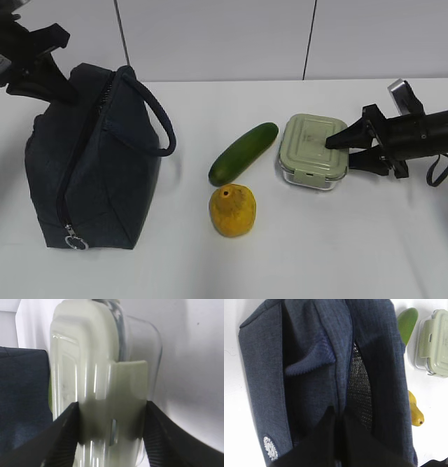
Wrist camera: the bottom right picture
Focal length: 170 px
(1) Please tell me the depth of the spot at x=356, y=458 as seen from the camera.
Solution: 61 millimetres
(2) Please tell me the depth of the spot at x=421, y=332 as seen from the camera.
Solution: 390 millimetres
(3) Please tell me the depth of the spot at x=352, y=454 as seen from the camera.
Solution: 64 millimetres
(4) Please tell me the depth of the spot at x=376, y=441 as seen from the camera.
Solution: 75 millimetres
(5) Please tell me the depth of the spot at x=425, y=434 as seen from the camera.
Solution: 445 millimetres
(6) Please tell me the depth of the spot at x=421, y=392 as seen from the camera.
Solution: 432 millimetres
